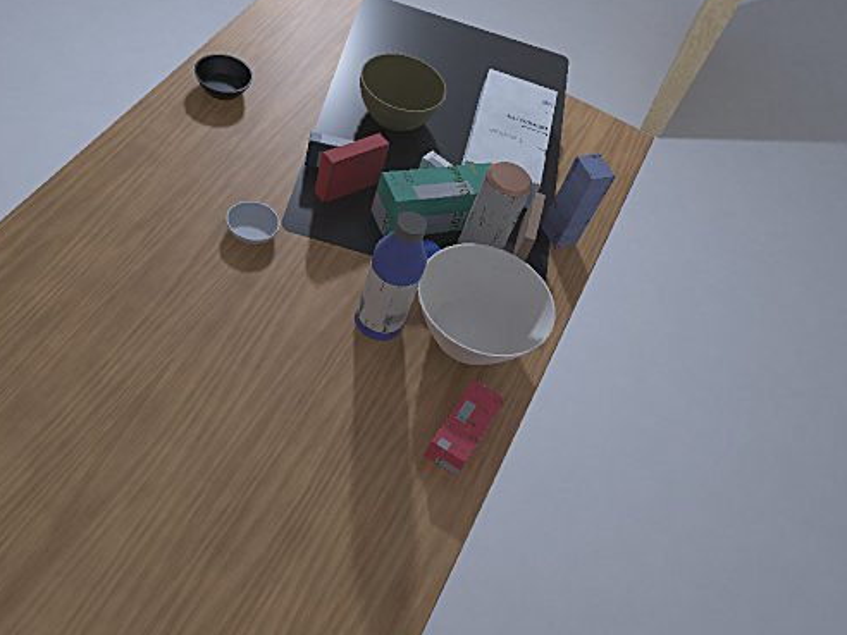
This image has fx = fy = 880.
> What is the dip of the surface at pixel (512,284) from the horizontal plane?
Approx. 62 deg.
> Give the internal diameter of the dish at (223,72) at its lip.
Approx. 69 millimeters.
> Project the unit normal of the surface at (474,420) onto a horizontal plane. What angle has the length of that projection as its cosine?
Approx. 90 deg.
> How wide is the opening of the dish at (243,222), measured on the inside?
Approx. 57 millimeters.
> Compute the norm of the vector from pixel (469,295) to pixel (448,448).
Approx. 224 millimeters.
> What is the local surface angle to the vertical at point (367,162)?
Approx. 0 deg.
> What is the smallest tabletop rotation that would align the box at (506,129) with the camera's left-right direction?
Approx. 78 deg.
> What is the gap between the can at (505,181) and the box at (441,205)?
Approx. 18 millimeters.
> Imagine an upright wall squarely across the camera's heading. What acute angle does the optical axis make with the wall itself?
Approx. 41 deg.
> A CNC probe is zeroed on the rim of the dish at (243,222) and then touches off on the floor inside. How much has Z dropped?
Approx. 14 millimeters.
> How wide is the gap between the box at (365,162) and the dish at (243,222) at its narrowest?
Approx. 72 millimeters.
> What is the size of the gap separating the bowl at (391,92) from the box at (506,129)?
Approx. 49 millimeters.
